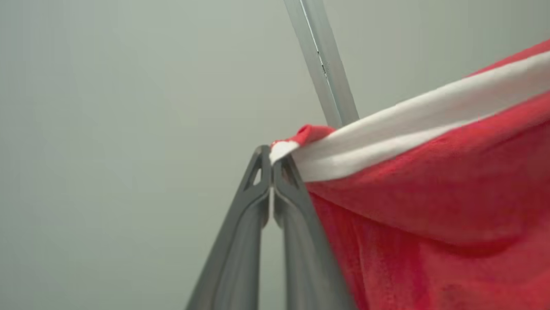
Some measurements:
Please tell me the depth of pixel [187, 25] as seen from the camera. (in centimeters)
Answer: 42.9 centimeters
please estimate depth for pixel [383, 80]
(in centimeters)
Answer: 52.9 centimeters
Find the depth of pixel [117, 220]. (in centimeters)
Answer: 49.5 centimeters
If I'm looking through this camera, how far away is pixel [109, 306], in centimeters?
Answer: 53.4 centimeters
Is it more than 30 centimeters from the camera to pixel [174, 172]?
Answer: yep
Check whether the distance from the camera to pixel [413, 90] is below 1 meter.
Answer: yep
